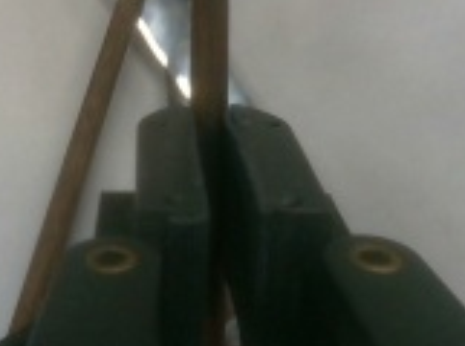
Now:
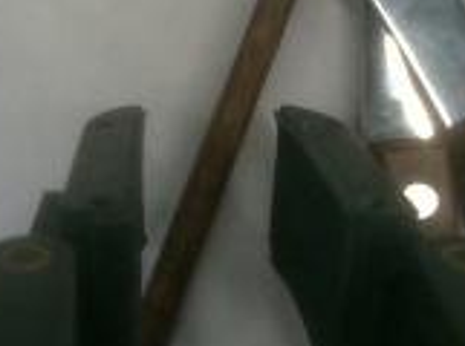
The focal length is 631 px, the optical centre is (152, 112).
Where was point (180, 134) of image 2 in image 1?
[42, 182]
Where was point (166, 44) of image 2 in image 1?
[29, 118]
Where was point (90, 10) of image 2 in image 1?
out of view
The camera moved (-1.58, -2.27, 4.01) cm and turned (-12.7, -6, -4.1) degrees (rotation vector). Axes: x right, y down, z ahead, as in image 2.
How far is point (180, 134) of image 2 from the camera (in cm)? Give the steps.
Same point in image 1: (42, 182)
Lens distortion: small
Without the rotation = (42, 182) rotated by (12.7, 6, 4.1) degrees = (110, 36)
Shift in y = 36 - 134 = -98 px
Pixels from centre = 36 - 112 = -76 px
Depth = (focal length * move down - pixels from centre * move ahead) / shift = (631 * (-2.27) - (-76) * 4.01) / (-98) = (-1432.37 - (-304.76)) / (-98) = -1127.61 / (-98) = 11.5 cm
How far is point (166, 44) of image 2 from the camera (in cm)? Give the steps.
Same point in image 1: (29, 118)
Lens distortion: small
Without the rotation = (29, 118) rotated by (12.7, 6, 4.1) degrees = (99, -30)
Shift in y = -30 - 44 = -74 px
Pixels from centre = -30 - 112 = -142 px
Depth = (focal length * move down - pixels from centre * move ahead) / shift = (631 * (-2.27) - (-142) * 4.01) / (-74) = (-1432.37 - (-569.42)) / (-74) = -862.95 / (-74) = 11.7 cm
